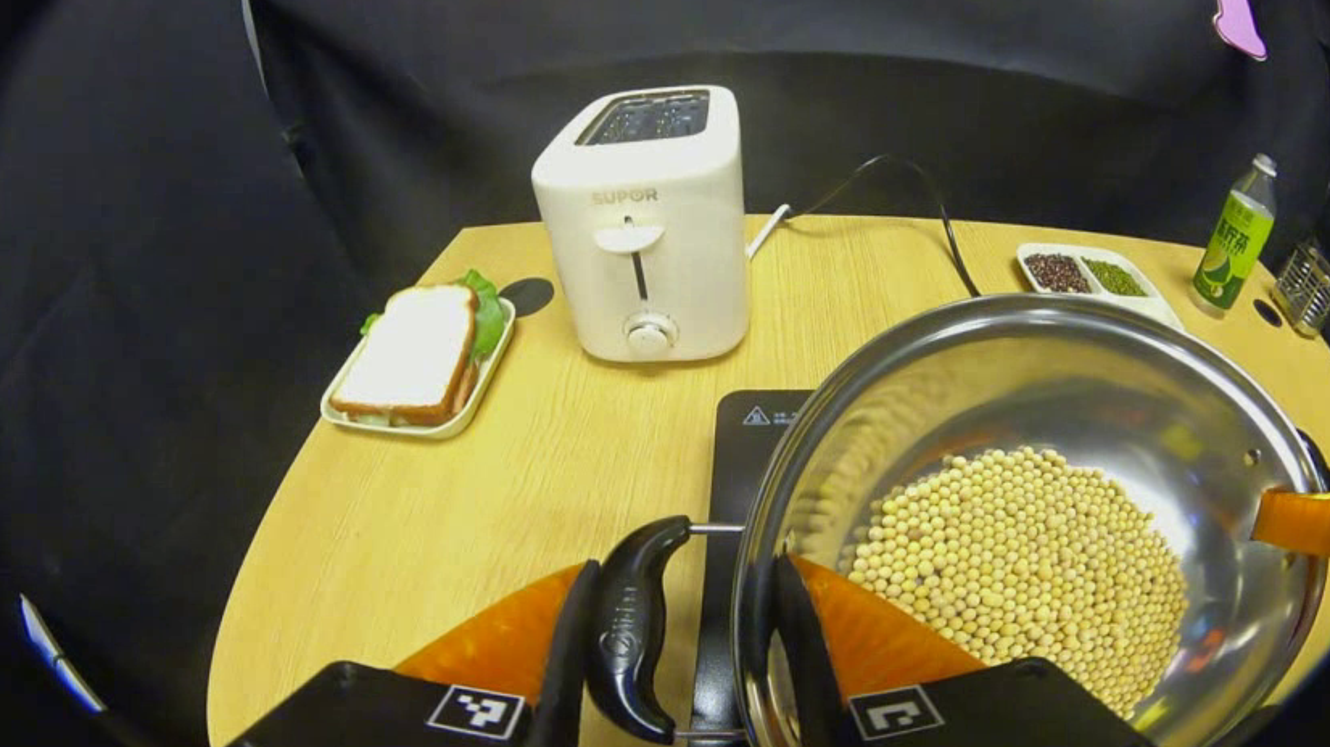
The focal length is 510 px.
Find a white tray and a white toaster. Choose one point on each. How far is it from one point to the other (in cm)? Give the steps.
White tray: pixel (374, 424), depth: about 29.9 cm
White toaster: pixel (638, 171), depth: about 24.9 cm
Offset across the image: about 24.9 cm
Depth offset = 29.9 - 24.9 = 5.0 cm
Total distance = sqrt(offset across the image^2 + depth offset^2) = sqrt(24.9^2 + 5.0^2) = 25.4 cm
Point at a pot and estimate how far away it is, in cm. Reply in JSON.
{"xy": [1010, 367], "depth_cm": 19.8}
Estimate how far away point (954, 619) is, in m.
0.16
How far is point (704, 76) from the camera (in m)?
0.44
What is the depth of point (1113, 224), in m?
0.51
